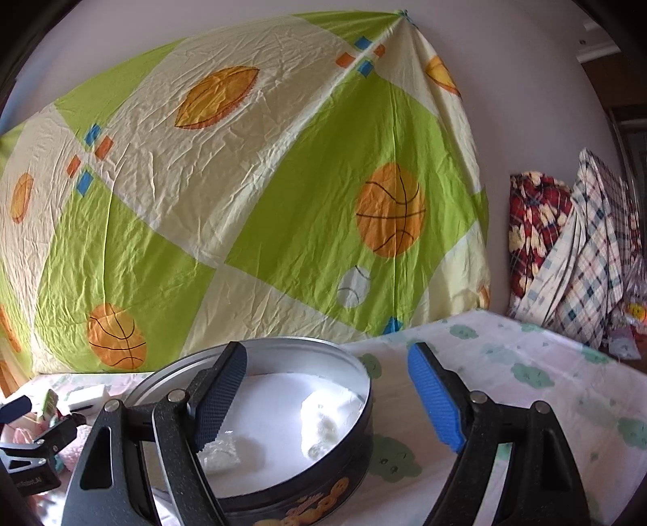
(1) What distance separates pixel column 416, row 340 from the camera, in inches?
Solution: 15.7 inches
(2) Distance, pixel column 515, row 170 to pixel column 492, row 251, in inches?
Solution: 10.3 inches
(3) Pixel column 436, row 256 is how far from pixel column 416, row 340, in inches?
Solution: 6.5 inches
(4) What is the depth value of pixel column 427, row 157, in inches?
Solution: 15.9 inches
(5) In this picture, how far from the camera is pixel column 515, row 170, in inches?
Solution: 19.0 inches
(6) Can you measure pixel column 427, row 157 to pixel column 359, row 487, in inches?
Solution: 19.8 inches
